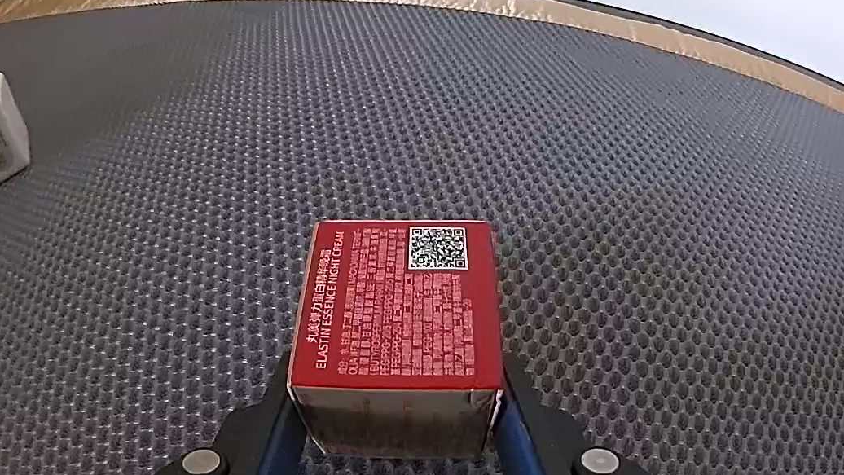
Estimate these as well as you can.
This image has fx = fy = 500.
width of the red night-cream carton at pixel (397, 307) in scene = 0.042 m.
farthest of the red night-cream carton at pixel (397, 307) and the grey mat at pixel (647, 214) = The grey mat.
